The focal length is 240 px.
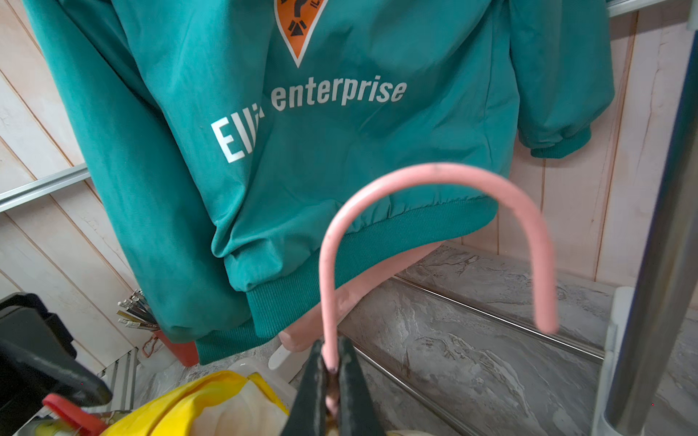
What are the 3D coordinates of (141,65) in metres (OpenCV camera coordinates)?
(-0.121, -0.088, 0.153)

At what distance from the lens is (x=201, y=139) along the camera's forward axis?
157mm

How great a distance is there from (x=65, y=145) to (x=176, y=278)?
0.634 m

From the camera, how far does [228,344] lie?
0.228m

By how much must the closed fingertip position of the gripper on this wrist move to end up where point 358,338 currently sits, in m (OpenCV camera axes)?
(0.043, 0.164, 0.361)

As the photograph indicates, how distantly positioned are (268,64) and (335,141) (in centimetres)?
8.3

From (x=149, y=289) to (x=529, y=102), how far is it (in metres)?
0.394

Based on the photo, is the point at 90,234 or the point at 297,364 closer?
the point at 297,364

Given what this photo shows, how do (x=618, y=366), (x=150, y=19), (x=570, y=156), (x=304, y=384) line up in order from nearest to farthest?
(x=304, y=384) → (x=150, y=19) → (x=618, y=366) → (x=570, y=156)

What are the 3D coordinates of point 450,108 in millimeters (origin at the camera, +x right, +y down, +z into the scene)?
(118, -101, 246)

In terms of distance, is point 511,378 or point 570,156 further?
point 570,156

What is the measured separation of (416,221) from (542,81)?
182 mm

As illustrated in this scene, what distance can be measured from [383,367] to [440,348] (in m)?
0.095

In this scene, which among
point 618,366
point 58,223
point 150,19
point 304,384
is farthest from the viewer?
point 58,223

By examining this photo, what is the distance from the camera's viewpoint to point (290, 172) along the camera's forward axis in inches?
8.06

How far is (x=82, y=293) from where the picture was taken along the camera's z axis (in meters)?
0.586

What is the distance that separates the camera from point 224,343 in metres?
0.226

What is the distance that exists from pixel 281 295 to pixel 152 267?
0.304ft

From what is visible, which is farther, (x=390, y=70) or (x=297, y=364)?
(x=297, y=364)

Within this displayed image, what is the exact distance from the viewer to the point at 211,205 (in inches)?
7.02

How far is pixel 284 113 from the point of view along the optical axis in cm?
19.8

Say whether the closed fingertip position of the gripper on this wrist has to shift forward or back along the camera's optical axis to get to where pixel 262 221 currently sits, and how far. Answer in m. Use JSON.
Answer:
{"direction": "forward", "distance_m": 0.084}

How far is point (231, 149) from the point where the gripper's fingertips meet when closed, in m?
0.128

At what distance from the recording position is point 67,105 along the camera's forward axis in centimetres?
14.6

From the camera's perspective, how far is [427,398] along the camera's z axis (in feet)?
1.098

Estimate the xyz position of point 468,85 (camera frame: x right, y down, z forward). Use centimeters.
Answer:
(13.2, -11.9, 24.0)

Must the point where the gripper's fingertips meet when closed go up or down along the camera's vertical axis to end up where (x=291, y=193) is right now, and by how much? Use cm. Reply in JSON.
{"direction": "up", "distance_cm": 6.8}
